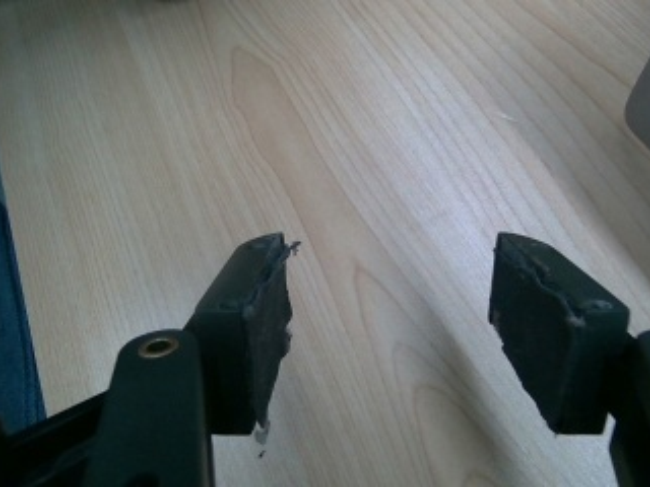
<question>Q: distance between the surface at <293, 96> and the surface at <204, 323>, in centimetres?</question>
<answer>Around 14.8 centimetres.</answer>
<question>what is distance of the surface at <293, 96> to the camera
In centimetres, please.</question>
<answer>Roughly 19.8 centimetres.</answer>
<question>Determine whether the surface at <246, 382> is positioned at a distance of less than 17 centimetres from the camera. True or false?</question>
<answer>true</answer>
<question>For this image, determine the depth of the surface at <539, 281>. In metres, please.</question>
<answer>Looks like 0.078 metres.</answer>
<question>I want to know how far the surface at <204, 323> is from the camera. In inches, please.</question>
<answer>Close to 2.8 inches.</answer>
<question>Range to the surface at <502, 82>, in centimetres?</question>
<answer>17.6 centimetres from the camera.</answer>
